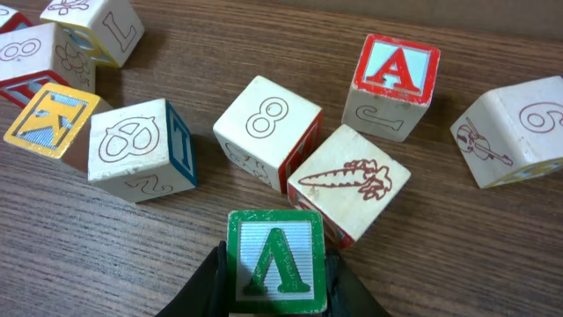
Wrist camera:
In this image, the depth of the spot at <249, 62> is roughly 158 mm.
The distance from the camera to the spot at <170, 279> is 115 mm.
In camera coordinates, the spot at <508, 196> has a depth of 120 mm.
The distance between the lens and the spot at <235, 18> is 174 mm.
